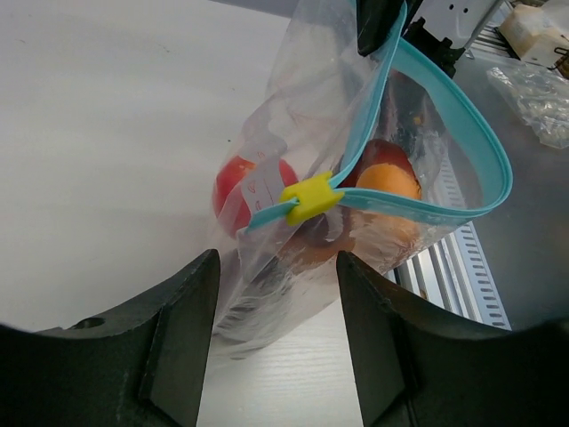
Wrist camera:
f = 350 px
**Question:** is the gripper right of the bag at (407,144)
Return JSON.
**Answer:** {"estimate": false}

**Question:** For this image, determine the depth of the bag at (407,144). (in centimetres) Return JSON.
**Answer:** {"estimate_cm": 15.6}

